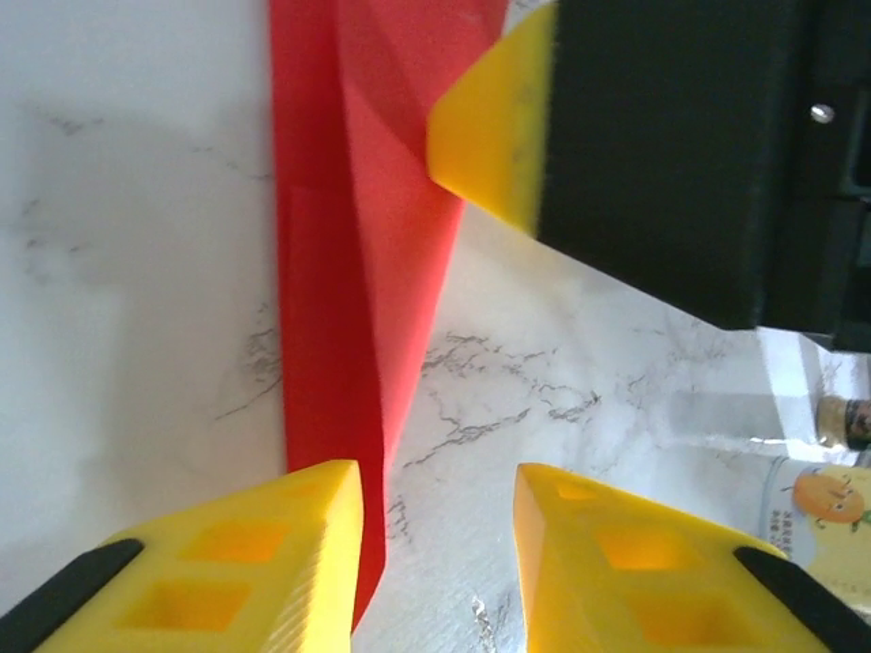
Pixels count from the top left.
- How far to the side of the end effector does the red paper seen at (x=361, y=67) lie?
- 2 centimetres left
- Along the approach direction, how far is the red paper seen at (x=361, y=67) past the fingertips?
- 6 centimetres
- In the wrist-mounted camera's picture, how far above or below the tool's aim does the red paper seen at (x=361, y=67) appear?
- 6 centimetres up
